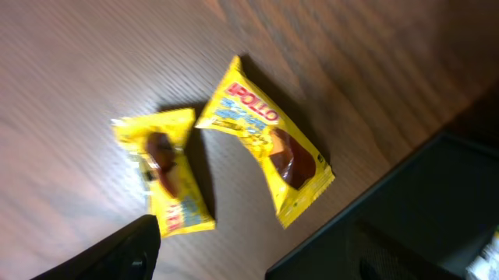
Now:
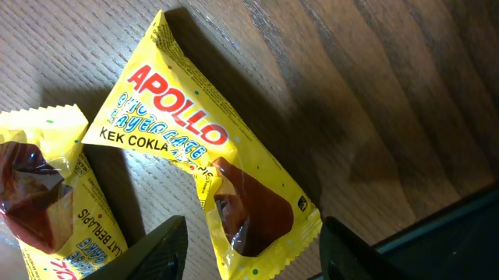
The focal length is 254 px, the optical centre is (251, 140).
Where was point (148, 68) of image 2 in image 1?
[236, 83]
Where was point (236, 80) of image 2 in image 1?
[275, 91]
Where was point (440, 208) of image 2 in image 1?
[404, 158]
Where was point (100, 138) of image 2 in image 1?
[208, 123]
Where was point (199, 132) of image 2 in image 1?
[264, 114]
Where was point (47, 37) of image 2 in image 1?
[167, 76]
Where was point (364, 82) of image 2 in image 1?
[346, 86]
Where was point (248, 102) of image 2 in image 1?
[282, 102]
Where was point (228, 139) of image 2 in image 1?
[279, 117]
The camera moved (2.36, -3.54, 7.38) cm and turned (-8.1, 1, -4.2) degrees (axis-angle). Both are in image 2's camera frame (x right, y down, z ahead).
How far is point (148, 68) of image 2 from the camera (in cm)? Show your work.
Match in image 1: (236, 83)
Lens distortion: small
Without the rotation = (236, 83) rotated by (8.1, -1, 4.2) degrees = (237, 43)
Disparity in x = 237 − 148 = 89 px
Pixels from centre = 237 − 251 = -14 px
Depth = (focal length × move right − pixels from centre × move ahead) ÷ disparity = (254 × 2.36 − (-14) × 7.38) ÷ 89 = (599.44 − (-103.32)) ÷ 89 = 702.76 ÷ 89 = 7.9 cm
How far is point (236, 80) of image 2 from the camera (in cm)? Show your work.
Match in image 1: (275, 91)
Lens distortion: small
Without the rotation = (275, 91) rotated by (8.1, -1, 4.2) degrees = (276, 54)
Disparity in x = 276 − 236 = 40 px
Pixels from centre = 276 − 251 = 25 px
Depth = (focal length × move right − pixels from centre × move ahead) ÷ disparity = (254 × 2.36 − 25 × 7.38) ÷ 40 = (599.44 − 184.5) ÷ 40 = 414.94 ÷ 40 = 10.4 cm
